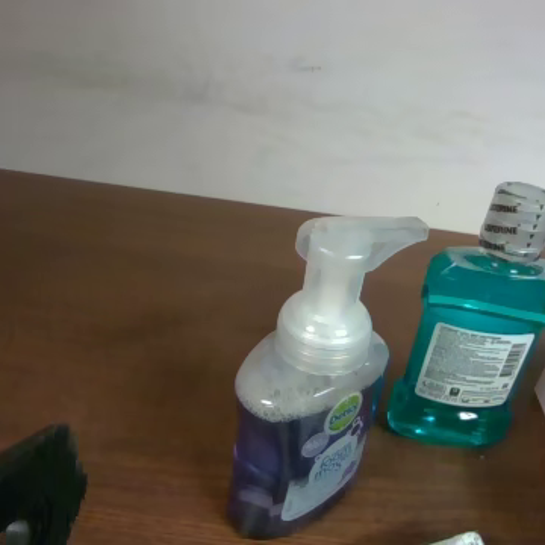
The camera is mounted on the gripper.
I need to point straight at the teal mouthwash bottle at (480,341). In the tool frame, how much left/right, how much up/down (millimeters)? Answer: right: 89 millimeters and down: 81 millimeters
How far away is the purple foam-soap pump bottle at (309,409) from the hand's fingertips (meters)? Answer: 0.112 meters
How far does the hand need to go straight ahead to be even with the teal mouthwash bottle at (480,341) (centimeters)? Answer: 15.8 centimeters
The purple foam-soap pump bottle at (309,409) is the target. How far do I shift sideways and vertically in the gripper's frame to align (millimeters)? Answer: left: 4 millimeters and down: 69 millimeters
